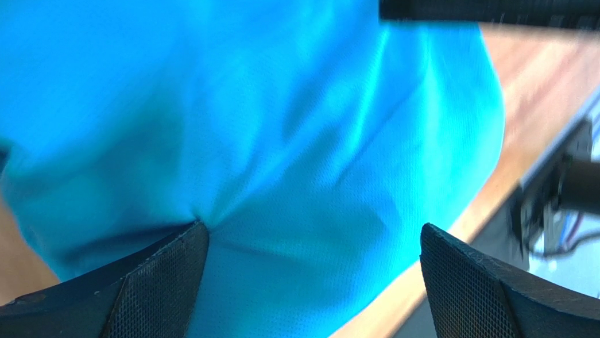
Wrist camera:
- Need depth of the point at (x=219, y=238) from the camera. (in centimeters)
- 16.0 cm
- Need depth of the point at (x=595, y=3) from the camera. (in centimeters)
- 10.4 cm
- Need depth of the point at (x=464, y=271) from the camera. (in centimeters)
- 10.3 cm
